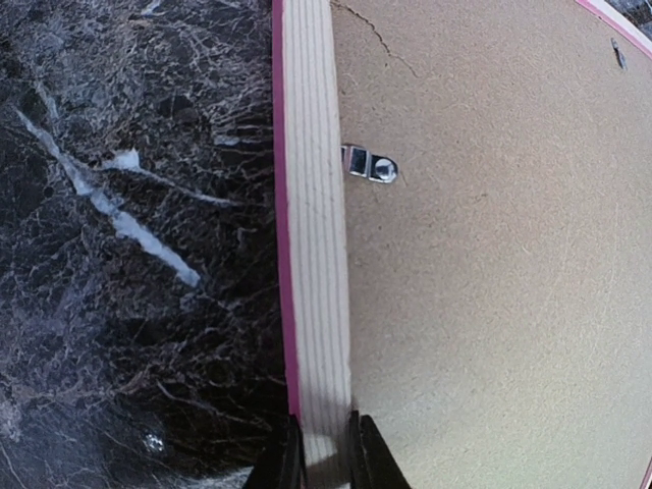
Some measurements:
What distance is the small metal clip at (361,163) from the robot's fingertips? It measures 7.8 cm.
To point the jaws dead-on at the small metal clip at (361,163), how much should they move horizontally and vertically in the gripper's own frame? Shift 1.0 cm to the right and 6.9 cm up.
